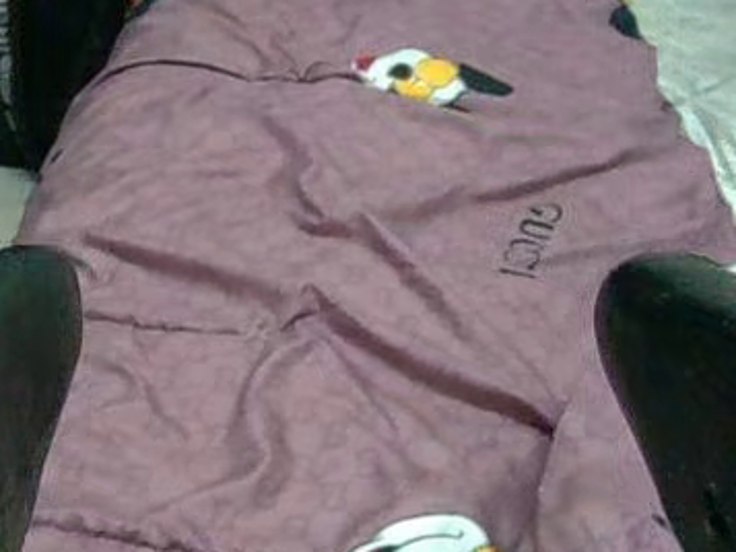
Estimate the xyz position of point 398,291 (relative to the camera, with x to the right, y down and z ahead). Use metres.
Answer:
(0.018, 0.009, 0.519)

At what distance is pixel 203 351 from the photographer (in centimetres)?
46.0

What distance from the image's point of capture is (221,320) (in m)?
0.477

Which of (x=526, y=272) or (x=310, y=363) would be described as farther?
(x=526, y=272)

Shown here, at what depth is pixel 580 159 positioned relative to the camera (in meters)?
0.655

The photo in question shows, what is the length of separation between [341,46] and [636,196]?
28.6cm

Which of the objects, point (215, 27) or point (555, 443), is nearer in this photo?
point (555, 443)

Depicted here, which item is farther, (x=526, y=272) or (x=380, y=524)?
(x=526, y=272)

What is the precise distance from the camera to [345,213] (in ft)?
1.823

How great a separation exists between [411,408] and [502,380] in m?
0.057

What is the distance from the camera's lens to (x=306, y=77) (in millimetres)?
699

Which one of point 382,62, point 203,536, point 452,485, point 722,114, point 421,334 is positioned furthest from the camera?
point 722,114

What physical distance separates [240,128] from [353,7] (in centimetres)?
24.9

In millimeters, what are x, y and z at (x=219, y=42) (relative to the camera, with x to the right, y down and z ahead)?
(-130, -205, 721)

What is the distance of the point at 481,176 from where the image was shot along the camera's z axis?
24.54 inches

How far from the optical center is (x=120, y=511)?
14.93 inches

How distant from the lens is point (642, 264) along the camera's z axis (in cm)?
9.9

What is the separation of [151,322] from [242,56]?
32.4 cm

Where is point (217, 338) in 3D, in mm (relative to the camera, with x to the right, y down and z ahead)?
(-84, 35, 467)

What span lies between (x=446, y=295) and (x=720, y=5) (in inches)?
27.63

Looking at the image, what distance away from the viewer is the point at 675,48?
90.6 cm

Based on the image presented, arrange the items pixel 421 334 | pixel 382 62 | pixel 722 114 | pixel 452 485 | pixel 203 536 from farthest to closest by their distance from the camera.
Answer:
pixel 722 114
pixel 382 62
pixel 421 334
pixel 452 485
pixel 203 536

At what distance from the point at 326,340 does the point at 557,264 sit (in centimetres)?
17.9
